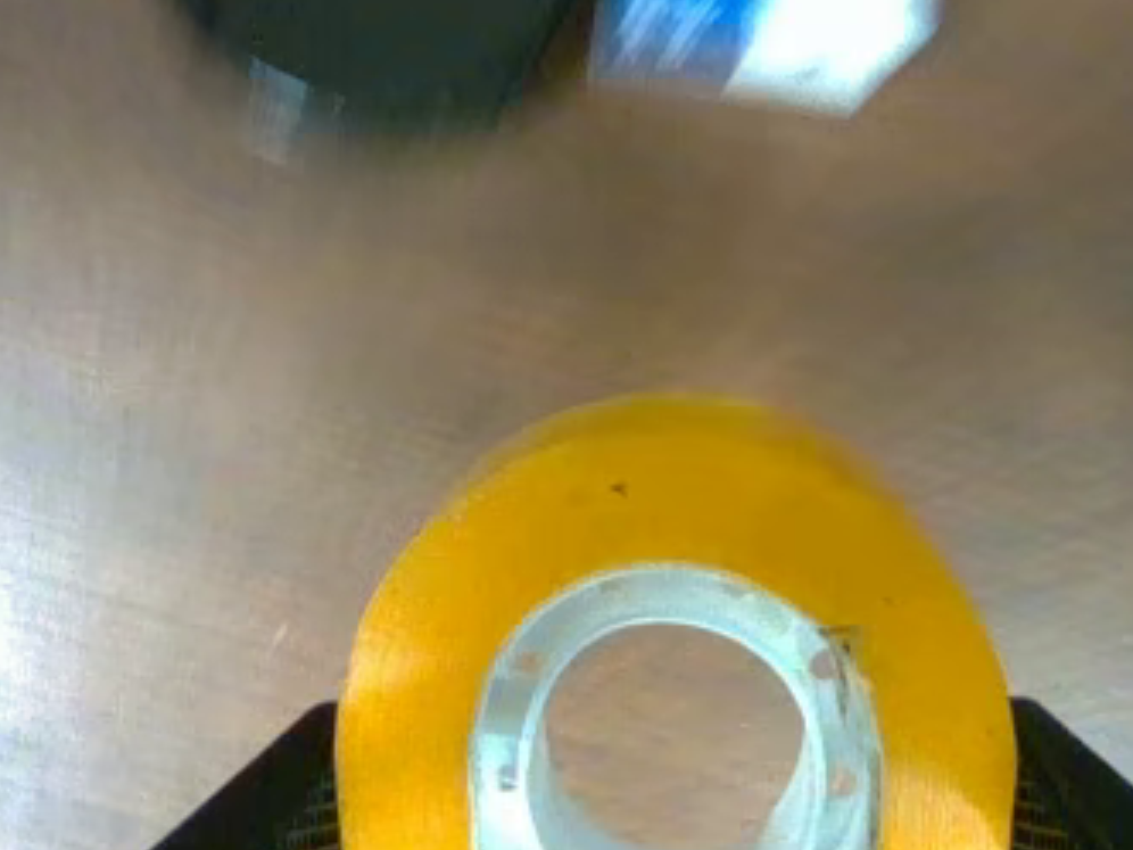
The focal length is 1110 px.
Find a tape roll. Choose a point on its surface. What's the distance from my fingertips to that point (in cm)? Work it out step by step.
Where the fingertips would meet: pixel (677, 760), depth ≈ 9.5 cm
Tape roll: pixel (667, 513), depth ≈ 8.0 cm
Forward = object depth - fingertip depth = 8.0 - 9.5 = -1.5 cm
Right of the fingertips ≈ -0.1 cm
Down from the fingertips ≈ -2.3 cm
Straight-line distance = sqrt(forward^2 + right^2 + down^2) = sqrt((-1.5)^2 + (-0.1)^2 + (-2.3)^2) = 2.7 cm
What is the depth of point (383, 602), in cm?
8.2
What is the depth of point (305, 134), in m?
0.136
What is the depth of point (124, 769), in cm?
15.1
